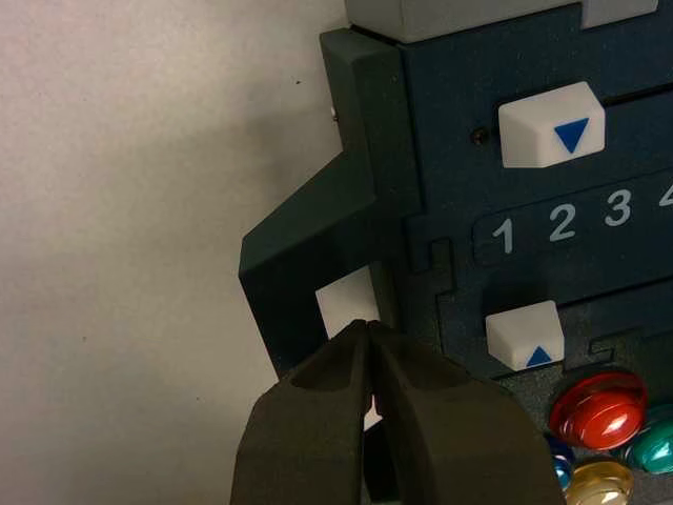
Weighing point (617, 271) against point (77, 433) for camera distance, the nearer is point (617, 271).
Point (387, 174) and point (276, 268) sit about 0.035 m from each other.
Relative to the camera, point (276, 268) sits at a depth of 0.110 m.
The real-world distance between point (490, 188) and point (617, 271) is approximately 0.049 m.
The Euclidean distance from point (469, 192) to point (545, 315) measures 0.042 m.
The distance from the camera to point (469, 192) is 0.104 m.
